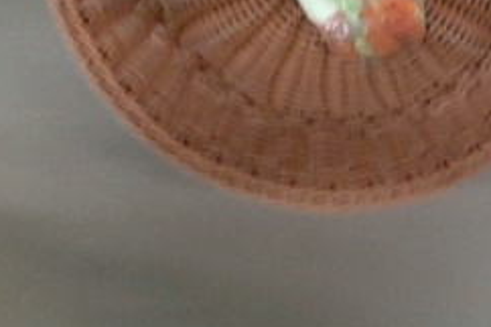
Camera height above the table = 17.5 inches
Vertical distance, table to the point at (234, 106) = 0.7 inches
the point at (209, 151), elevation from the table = 1.9 inches
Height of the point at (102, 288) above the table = 0.0 inches
